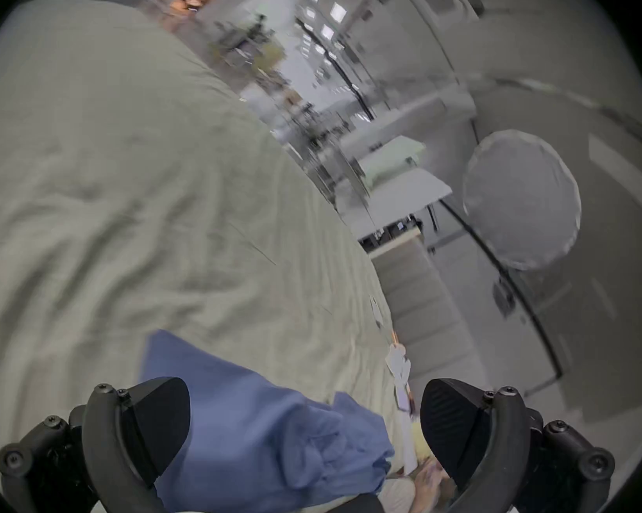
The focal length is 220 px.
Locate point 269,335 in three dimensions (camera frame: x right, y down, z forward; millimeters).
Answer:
(-66, 100, 267)

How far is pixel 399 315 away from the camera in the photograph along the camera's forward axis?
1.079 meters

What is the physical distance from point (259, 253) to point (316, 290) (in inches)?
6.79

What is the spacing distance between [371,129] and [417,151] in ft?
7.376

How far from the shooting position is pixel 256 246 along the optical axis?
1.146 feet

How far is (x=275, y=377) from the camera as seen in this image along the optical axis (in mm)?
234

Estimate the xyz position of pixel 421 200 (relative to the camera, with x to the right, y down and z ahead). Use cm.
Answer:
(141.4, -80.3, 289.6)

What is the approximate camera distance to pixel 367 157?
5658mm

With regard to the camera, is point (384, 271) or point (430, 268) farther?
point (384, 271)

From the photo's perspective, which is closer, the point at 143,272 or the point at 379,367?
the point at 143,272

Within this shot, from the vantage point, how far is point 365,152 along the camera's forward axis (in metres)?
5.691

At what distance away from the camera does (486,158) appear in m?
1.085

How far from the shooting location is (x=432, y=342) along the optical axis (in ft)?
2.939

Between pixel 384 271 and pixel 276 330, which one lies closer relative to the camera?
pixel 276 330

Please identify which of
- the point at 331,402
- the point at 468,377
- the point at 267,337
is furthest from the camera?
the point at 468,377

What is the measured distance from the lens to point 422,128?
17.623 ft

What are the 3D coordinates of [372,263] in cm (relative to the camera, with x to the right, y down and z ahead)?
(33.4, 4.2, 140.9)

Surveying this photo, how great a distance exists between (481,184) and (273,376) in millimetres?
1590

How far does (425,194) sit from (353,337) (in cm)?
301.9

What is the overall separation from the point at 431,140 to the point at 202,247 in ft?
24.738

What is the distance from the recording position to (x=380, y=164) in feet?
13.213

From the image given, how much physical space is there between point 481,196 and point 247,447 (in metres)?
1.662

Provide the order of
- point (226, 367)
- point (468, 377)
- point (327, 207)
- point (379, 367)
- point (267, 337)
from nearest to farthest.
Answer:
point (226, 367)
point (267, 337)
point (379, 367)
point (468, 377)
point (327, 207)
